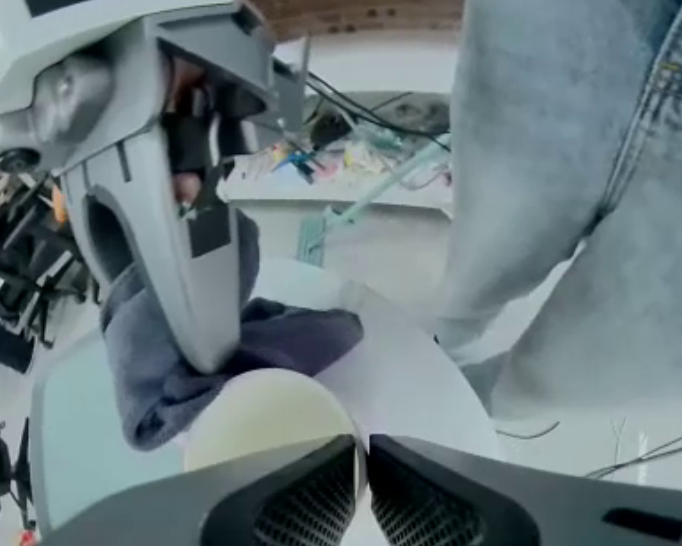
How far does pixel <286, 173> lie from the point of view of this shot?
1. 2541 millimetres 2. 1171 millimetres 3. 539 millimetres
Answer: 2
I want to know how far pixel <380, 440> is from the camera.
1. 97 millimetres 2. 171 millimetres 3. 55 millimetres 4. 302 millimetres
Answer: 1
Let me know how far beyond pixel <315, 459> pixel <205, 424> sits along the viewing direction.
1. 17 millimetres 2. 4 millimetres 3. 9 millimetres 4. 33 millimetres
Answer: 4
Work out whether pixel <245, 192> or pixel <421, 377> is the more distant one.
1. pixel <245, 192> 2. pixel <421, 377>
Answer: 1
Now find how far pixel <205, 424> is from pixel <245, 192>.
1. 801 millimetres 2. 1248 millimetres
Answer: 2
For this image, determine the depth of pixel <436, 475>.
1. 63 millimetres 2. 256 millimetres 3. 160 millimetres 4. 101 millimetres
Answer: 1
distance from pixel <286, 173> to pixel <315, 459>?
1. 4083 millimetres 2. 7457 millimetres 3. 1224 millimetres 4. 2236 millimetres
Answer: 3
